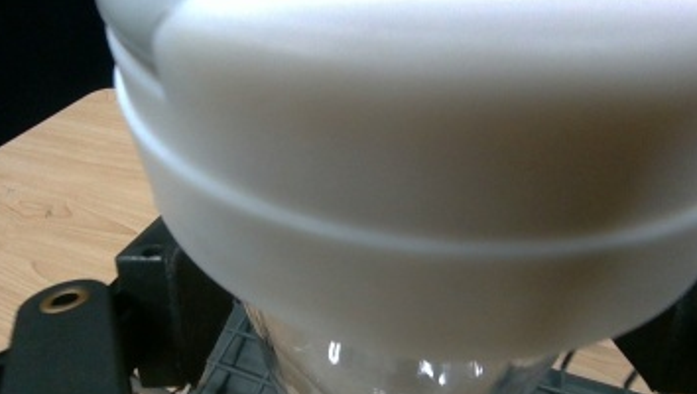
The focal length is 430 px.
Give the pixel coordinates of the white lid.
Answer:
(453,172)

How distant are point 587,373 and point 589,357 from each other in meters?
0.011

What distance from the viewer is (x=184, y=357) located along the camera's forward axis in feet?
0.246

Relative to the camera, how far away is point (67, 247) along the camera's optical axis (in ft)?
1.134

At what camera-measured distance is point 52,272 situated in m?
0.327

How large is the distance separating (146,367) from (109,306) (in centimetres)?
1.7

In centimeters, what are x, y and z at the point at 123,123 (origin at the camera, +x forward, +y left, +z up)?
(48.3, 25.3, 8.3)

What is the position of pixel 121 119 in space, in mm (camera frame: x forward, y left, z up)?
(491, 259, 89)

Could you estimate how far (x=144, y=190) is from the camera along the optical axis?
15.49 inches

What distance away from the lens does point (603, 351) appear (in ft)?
0.838

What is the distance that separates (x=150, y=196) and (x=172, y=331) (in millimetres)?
347

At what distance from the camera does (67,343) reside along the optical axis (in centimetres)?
5.7

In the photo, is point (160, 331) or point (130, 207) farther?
point (130, 207)

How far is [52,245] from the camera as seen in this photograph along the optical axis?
13.68 inches

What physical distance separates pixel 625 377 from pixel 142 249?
10.78 inches

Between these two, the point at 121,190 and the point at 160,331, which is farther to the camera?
the point at 121,190

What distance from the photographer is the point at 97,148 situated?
44.7 cm
